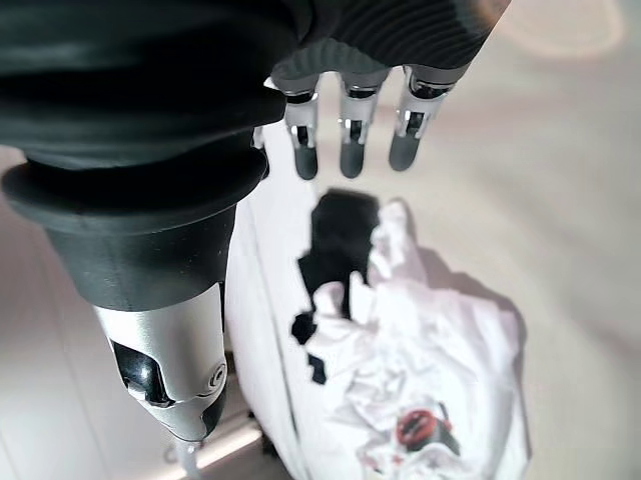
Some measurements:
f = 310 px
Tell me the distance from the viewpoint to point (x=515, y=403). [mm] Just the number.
347
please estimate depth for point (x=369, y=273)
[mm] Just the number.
474
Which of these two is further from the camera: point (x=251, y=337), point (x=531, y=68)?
point (x=251, y=337)
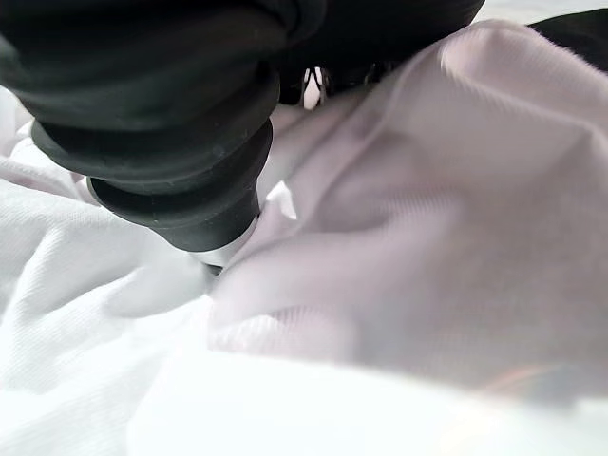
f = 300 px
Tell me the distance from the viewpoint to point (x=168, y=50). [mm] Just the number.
44
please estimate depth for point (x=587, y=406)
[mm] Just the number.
76
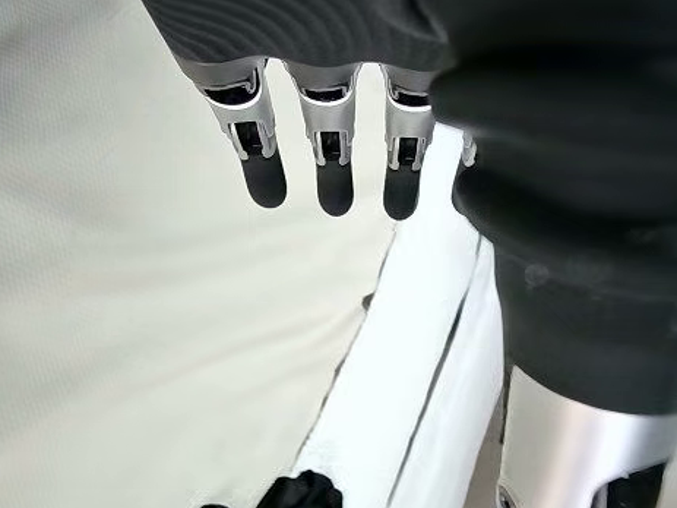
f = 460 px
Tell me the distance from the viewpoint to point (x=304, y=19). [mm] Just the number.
75
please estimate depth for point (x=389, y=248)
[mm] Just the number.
597
